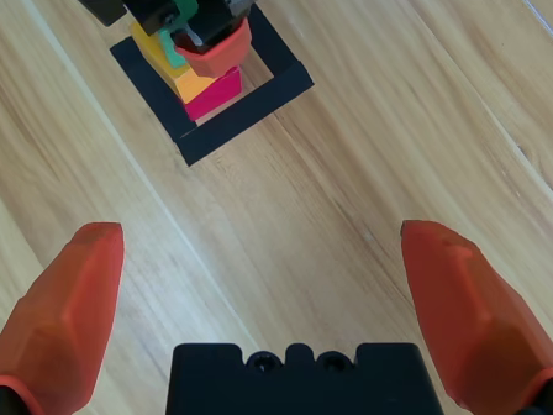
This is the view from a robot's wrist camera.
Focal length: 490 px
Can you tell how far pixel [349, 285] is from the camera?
I'd estimate 31.9 cm.

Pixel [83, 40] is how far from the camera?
I'd estimate 33.2 cm.

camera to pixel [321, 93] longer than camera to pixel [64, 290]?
Yes.

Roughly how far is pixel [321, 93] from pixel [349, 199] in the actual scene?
My estimate is 7.5 cm.

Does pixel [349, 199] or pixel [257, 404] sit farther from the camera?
I'd go with pixel [349, 199].

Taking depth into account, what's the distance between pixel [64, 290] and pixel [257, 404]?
Roughly 5.4 cm in a straight line.

